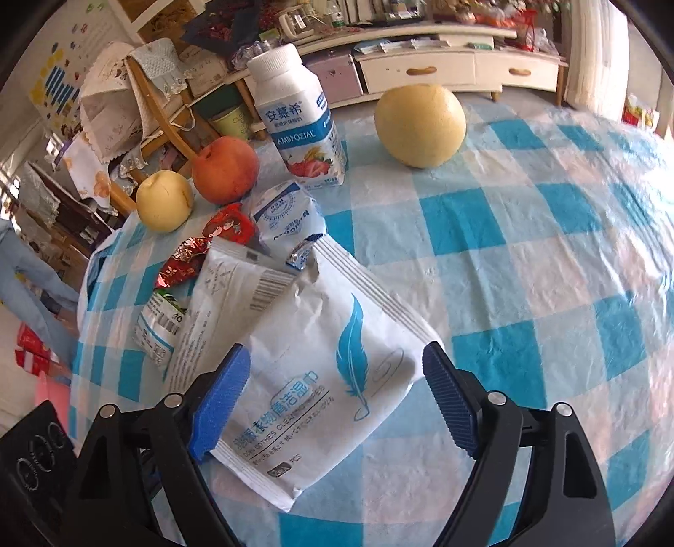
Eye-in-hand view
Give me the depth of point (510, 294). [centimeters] Point (510, 294) sits about 13.9 cm away.
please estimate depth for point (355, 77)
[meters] Around 0.913 m.
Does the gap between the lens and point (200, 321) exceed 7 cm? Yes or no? Yes.
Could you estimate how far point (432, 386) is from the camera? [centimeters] I'd say 10.1 cm.
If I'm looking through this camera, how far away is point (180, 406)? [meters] 0.065 m, roughly.
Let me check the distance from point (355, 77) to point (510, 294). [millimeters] About 1202 mm apart.
